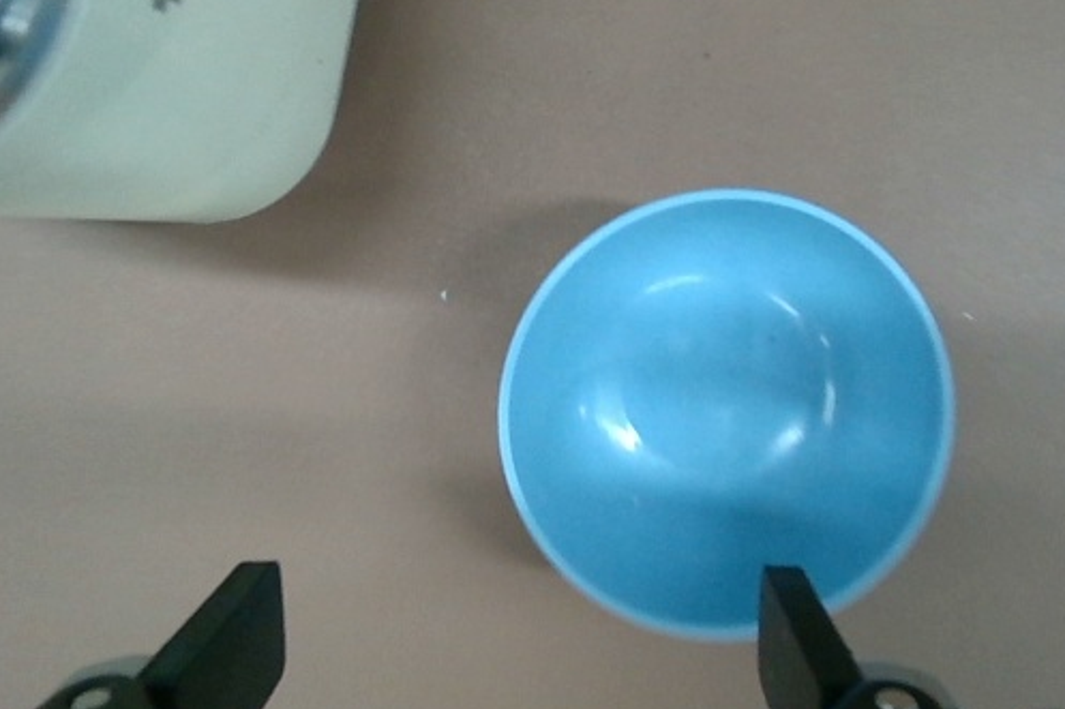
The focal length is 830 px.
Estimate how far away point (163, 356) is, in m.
0.292
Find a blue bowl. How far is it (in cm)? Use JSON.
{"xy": [725, 390], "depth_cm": 28.7}
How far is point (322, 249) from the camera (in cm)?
29.1
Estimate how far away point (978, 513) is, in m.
0.307
